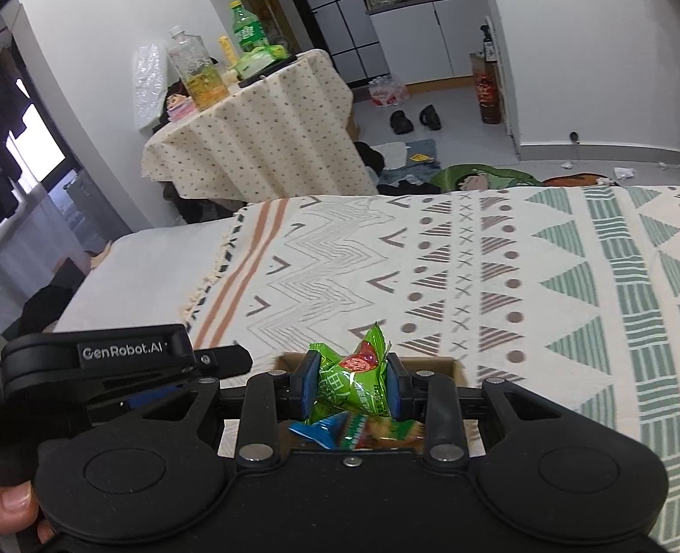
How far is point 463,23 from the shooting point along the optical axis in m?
1.662

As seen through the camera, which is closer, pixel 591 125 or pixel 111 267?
pixel 111 267

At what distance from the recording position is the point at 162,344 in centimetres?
11.2

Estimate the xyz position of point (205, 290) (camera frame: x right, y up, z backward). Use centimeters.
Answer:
(-25.0, -2.6, -56.7)

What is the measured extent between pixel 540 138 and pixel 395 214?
1.129m

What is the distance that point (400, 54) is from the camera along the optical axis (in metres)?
2.033

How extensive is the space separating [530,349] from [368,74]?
3.139 m

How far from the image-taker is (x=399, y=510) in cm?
4.2

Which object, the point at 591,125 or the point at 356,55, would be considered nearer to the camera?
the point at 591,125

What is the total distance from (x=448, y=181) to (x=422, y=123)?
66.7cm

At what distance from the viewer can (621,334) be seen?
243 mm

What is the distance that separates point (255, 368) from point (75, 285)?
2.383m

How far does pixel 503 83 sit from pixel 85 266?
3019 millimetres

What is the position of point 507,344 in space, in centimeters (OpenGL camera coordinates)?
(17.0, -6.9, -29.5)

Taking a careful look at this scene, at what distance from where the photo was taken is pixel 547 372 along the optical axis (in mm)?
257

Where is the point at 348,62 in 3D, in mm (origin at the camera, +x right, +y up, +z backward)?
(67, 2062, -2654)

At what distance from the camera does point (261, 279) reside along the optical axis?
1.757ft

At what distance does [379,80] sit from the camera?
208.8 cm

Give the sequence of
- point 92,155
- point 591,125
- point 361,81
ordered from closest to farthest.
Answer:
point 591,125 → point 92,155 → point 361,81

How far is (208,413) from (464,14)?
259.7cm

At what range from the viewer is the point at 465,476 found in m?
0.048

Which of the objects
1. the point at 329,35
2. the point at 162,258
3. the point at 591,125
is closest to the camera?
the point at 162,258

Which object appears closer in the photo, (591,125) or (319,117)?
(319,117)
